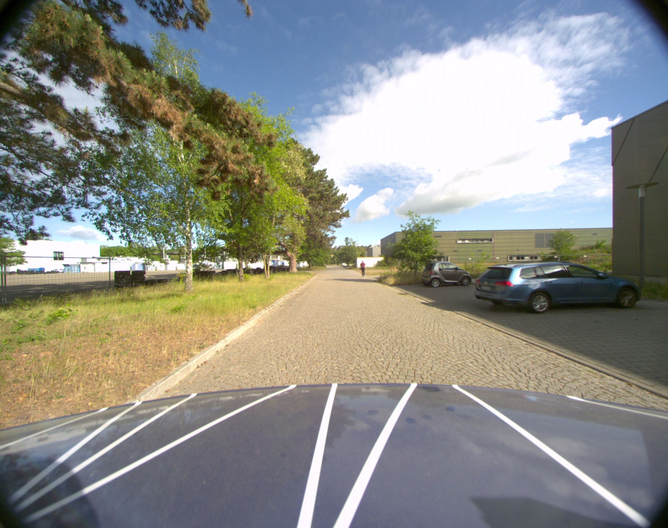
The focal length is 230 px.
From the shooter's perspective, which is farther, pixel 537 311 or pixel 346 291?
pixel 346 291

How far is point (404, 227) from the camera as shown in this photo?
60.9 ft

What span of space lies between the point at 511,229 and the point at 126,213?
85.8 m

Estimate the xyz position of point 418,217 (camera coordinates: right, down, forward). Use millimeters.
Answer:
(6205, -3663, 17458)

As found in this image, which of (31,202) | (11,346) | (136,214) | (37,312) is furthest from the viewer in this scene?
(136,214)

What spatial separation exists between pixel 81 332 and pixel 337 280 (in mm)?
18064

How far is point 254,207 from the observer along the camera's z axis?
681 cm

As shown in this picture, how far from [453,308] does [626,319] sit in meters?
4.17

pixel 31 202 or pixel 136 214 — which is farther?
pixel 136 214

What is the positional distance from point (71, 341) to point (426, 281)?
586 inches

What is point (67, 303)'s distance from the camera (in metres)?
7.72

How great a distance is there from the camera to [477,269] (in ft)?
91.6

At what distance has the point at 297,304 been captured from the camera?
10.0 meters

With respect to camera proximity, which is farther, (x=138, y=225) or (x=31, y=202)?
(x=138, y=225)

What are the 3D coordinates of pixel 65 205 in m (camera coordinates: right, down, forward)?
(-7.94, -1.79, 6.90)

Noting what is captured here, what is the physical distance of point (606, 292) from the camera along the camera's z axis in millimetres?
6786

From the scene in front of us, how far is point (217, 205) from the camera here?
5.98m

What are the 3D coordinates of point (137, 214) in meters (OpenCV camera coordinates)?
(-8.20, -2.14, 9.73)

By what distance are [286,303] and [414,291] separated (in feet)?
24.5

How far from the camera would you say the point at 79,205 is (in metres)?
7.19

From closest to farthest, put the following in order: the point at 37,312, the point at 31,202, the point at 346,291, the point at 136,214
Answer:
the point at 37,312 < the point at 31,202 < the point at 136,214 < the point at 346,291

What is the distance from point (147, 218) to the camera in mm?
9754

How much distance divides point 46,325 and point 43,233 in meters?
4.60
